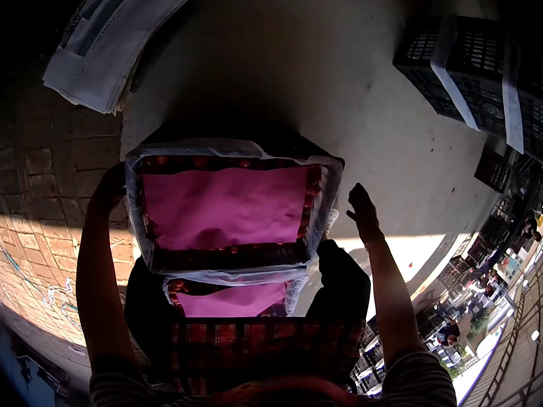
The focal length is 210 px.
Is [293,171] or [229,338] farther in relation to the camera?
[293,171]

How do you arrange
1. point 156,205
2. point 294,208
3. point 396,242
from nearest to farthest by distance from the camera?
point 156,205 → point 294,208 → point 396,242

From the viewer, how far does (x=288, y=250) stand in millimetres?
651

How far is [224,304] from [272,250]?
0.813 feet

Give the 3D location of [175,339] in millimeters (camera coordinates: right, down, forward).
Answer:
(-220, 295, 353)

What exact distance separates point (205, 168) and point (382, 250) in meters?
0.40

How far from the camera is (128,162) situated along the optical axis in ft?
1.11

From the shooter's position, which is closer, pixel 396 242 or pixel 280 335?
pixel 280 335

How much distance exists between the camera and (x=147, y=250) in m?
0.47

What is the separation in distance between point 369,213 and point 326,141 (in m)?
0.43

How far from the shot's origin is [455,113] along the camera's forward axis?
65.3 cm

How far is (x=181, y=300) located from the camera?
58.7cm

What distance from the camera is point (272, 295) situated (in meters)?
0.69

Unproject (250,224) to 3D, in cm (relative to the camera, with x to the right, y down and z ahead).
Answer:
(-5.5, 5.5, 54.4)

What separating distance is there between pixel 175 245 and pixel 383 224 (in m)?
1.11

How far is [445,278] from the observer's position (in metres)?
1.96

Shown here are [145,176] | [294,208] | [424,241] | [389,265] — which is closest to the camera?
[389,265]

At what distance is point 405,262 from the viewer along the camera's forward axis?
1424 mm

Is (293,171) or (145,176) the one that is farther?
(293,171)

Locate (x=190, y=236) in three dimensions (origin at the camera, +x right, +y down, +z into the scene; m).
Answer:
(-0.209, 0.081, 0.502)

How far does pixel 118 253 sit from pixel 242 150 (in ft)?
2.65

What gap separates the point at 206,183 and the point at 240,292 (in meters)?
0.37

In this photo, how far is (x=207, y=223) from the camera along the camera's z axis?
1.664 ft
